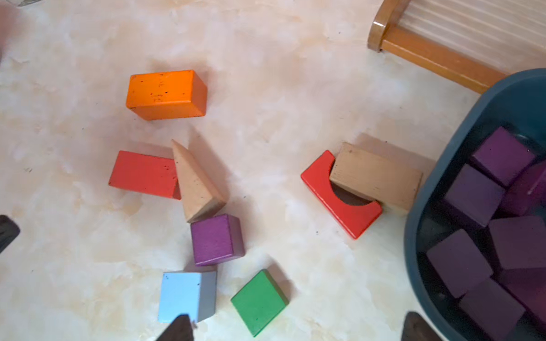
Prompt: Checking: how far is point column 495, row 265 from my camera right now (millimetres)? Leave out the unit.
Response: 191

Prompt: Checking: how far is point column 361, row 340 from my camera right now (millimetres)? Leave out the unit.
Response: 219

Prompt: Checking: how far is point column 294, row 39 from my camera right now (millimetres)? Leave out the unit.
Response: 288

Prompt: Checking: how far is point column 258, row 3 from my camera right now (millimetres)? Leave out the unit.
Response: 306

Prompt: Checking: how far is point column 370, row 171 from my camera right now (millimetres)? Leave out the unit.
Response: 217

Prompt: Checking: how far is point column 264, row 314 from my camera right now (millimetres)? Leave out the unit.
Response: 222

